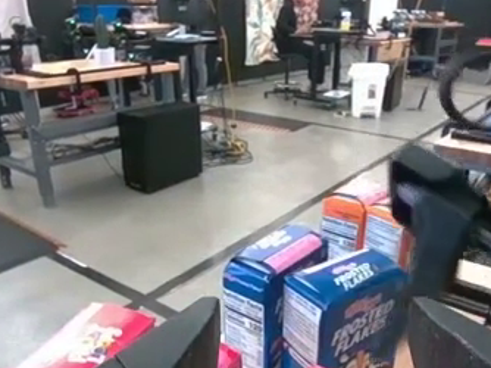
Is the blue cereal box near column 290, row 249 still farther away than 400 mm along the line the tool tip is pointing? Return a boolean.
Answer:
false
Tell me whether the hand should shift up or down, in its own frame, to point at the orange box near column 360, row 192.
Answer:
down
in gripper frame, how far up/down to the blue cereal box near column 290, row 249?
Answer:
64 mm down
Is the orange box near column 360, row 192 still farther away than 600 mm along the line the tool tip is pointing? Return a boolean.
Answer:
false
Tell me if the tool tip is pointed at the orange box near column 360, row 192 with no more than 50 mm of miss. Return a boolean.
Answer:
false
